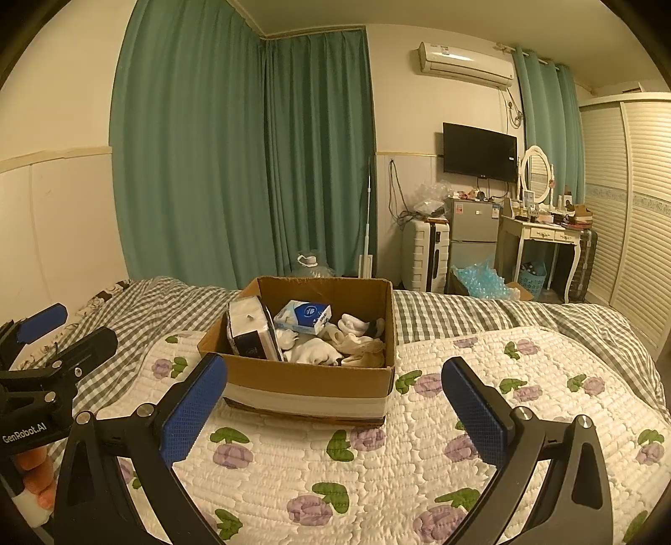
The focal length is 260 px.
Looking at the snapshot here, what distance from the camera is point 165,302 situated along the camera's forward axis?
538 mm

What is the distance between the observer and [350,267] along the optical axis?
2.277 meters

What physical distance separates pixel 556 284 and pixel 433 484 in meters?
2.713

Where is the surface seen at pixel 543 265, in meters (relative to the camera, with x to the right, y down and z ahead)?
(1.918, -0.163, 1.799)

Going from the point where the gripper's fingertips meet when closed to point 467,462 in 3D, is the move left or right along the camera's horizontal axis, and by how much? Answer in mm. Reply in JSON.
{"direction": "right", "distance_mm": 145}

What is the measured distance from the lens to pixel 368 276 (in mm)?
2199

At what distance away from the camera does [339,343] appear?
351 mm

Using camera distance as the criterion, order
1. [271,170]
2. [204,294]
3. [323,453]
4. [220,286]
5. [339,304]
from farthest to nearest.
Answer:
1. [271,170]
2. [220,286]
3. [204,294]
4. [339,304]
5. [323,453]

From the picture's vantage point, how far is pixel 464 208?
1.585m

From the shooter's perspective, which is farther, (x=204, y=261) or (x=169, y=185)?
(x=204, y=261)

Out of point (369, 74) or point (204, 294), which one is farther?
point (369, 74)

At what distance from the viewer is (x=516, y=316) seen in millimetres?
429

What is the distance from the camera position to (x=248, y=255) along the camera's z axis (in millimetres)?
1688

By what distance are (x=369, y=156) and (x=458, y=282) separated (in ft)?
3.786

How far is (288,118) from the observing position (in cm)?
171.9

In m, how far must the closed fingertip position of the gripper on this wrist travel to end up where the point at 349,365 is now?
0.210

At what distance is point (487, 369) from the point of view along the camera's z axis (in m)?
0.325

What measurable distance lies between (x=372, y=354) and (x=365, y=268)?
6.101ft

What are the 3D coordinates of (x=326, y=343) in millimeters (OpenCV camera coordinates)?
(-10, 84, 356)

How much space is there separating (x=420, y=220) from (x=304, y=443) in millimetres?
1744

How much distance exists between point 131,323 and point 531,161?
2.583m

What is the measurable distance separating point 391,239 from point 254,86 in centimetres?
163.5

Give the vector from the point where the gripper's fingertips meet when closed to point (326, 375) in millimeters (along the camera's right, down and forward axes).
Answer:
(-9, 56, 117)

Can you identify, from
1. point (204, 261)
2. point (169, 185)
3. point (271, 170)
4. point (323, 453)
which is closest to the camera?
point (323, 453)

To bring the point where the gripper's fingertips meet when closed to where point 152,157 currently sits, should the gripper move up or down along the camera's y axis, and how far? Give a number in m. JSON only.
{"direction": "up", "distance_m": 0.514}

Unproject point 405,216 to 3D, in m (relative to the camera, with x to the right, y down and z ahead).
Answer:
(0.571, -0.534, 1.974)
